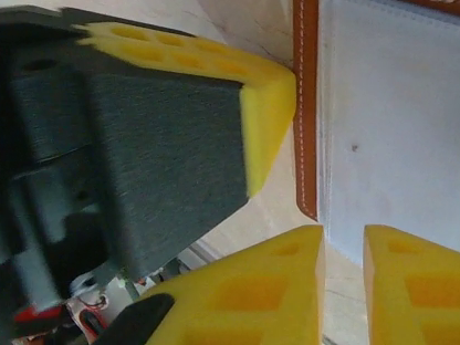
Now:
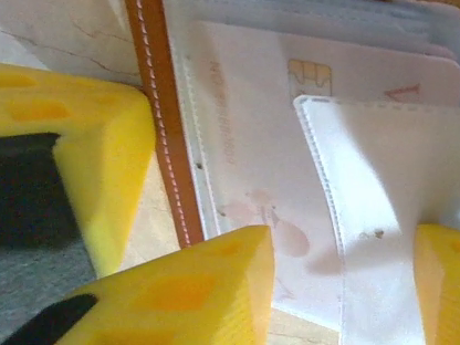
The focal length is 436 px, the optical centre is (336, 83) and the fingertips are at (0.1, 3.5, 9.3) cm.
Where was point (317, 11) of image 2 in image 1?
[428, 24]
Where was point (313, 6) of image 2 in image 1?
[426, 20]
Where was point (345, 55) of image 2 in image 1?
[445, 57]
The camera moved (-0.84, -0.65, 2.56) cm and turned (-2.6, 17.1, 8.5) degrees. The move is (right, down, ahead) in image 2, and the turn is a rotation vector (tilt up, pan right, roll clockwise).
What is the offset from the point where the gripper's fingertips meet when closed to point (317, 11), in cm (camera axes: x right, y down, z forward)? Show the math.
Same point in image 1: (428, 24)
Lens distortion: small
Without the rotation = (428, 24) rotated by (2.6, -17.1, -8.5) degrees = (286, 1)
Parallax in x = 286 − 317 = -31 px
Pixels from centre = 286 − 336 = -50 px
Depth = (focal length × move right − pixels from centre × move ahead) ÷ parallax = (436 × (-0.84) − (-50) × 2.56) ÷ (-31) = (-366.24 − (-128)) ÷ (-31) = -238.24 ÷ (-31) = 7.7 cm
Right of the camera = (x − centre x) × depth ÷ focal length = (317 − 336) × 7.7 ÷ 436 = -0.3 cm
Down from the camera = (y − centre y) × depth ÷ focal length = (11 − 83) × 7.7 ÷ 436 = -1.3 cm
Offset = (right, down, depth) − fingertips = (-0.3, -1.3, 7.7) − (0.1, 3.5, 9.3) = (-0.4, -4.8, -1.6) cm
Is that point where the fingertips would close? no
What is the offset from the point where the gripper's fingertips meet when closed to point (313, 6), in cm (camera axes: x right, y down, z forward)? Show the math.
Same point in image 1: (426, 20)
Lens distortion: small
Without the rotation = (426, 20) rotated by (2.6, -17.1, -8.5) degrees = (283, -2)
Parallax in x = 283 − 313 = -30 px
Pixels from centre = 283 − 336 = -53 px
Depth = (focal length × move right − pixels from centre × move ahead) ÷ parallax = (436 × (-0.84) − (-53) × 2.56) ÷ (-30) = (-366.24 − (-135.68)) ÷ (-30) = -230.56 ÷ (-30) = 7.7 cm
Right of the camera = (x − centre x) × depth ÷ focal length = (313 − 336) × 7.7 ÷ 436 = -0.4 cm
Down from the camera = (y − centre y) × depth ÷ focal length = (6 − 83) × 7.7 ÷ 436 = -1.4 cm
Offset = (right, down, depth) − fingertips = (-0.4, -1.4, 7.7) − (0.1, 3.5, 9.3) = (-0.5, -4.9, -1.6) cm
Is that point where the fingertips would close? no
